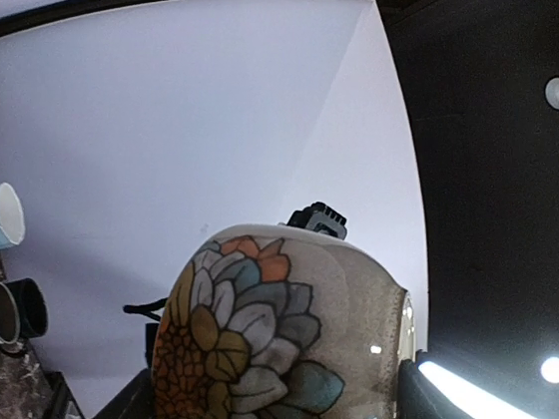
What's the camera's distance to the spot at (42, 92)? 0.527 meters
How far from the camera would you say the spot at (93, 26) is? 0.552 meters
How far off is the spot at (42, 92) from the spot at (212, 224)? 0.438 meters
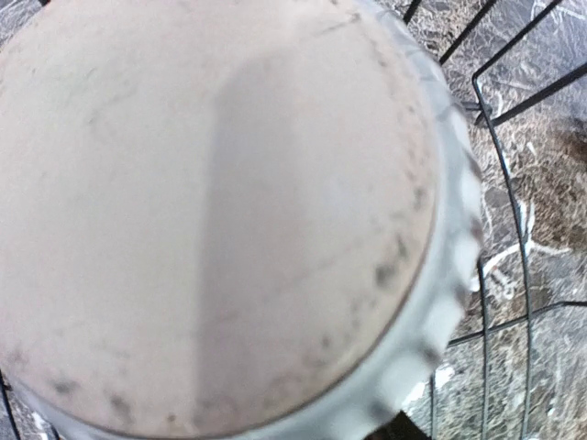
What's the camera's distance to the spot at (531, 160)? 0.145 meters
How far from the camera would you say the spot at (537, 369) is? 0.129 meters
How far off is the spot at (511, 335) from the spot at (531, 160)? 0.101 meters
